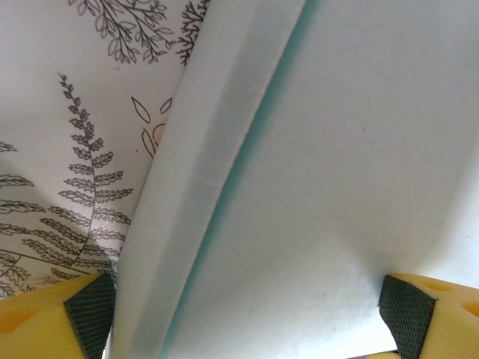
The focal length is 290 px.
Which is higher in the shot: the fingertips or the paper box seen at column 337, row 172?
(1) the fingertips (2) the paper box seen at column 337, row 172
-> 2
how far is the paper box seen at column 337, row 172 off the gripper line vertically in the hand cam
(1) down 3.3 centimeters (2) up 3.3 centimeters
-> 2
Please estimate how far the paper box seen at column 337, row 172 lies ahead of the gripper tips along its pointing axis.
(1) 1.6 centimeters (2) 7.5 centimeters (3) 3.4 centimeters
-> 1
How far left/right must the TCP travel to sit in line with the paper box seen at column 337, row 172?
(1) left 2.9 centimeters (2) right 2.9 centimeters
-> 2
